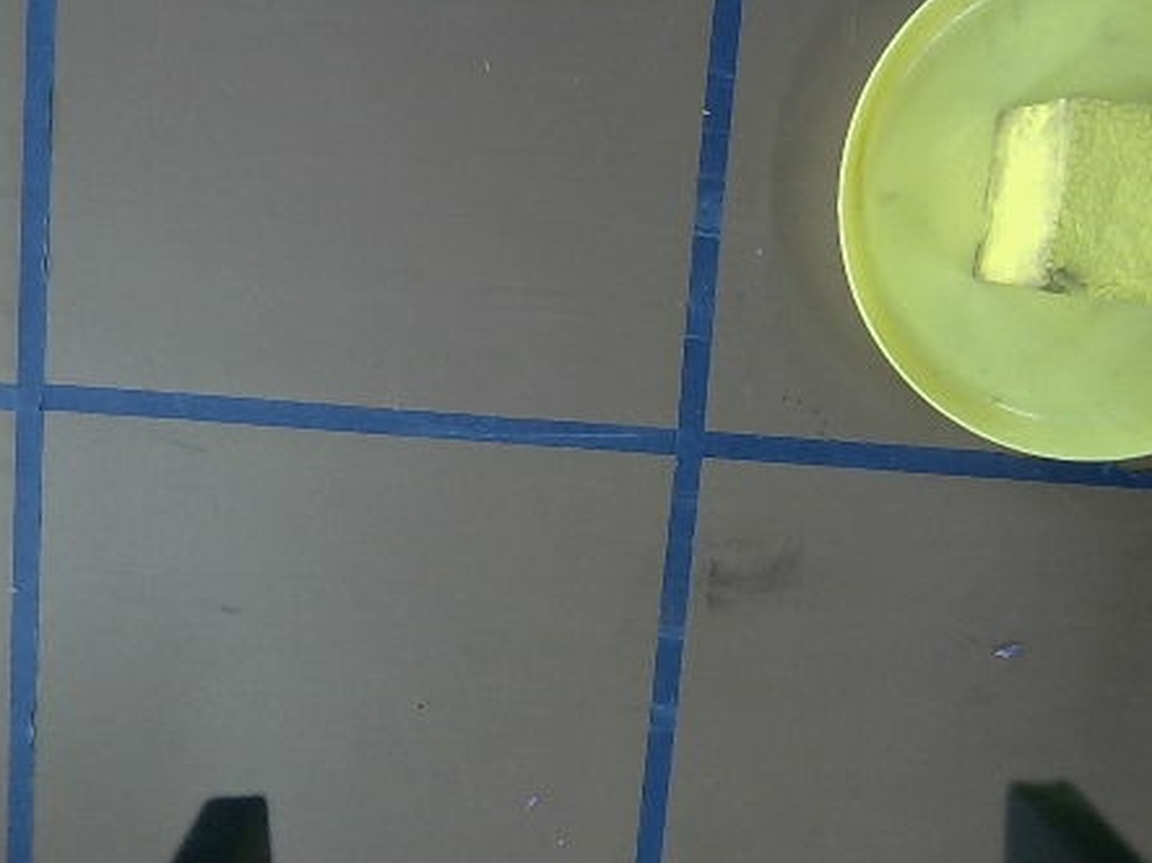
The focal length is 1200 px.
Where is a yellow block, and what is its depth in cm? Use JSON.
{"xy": [1119, 201], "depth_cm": 36.9}
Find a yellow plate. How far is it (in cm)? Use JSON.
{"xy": [924, 266], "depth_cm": 43.1}
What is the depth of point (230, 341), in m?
0.440
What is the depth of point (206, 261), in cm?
43.6
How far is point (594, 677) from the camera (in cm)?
45.7
